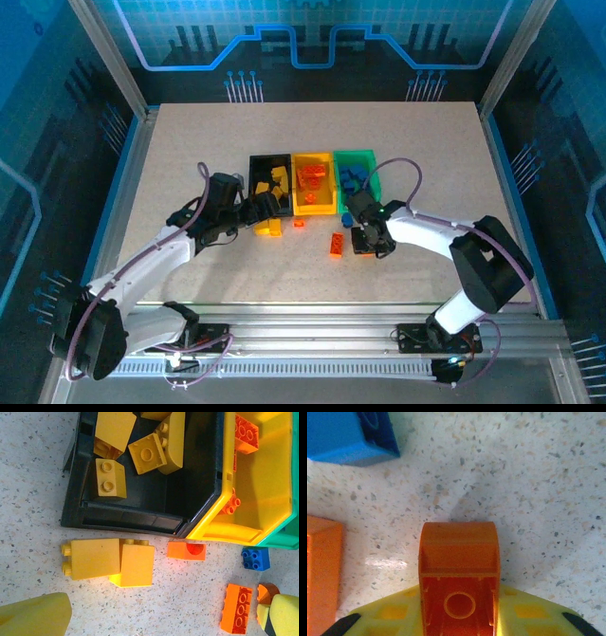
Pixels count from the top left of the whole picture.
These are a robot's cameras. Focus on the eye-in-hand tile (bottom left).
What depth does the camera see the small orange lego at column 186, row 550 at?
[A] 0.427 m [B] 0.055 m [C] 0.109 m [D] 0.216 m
[D]
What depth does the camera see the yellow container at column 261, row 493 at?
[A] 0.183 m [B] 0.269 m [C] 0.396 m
[B]
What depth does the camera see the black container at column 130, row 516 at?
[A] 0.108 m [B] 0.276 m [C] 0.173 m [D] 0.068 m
[C]
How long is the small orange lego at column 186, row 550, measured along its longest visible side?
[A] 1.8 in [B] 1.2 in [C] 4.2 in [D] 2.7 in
[A]
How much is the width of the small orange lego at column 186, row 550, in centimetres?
1.8 cm
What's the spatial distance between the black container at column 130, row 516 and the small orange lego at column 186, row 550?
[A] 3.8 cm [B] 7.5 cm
[B]
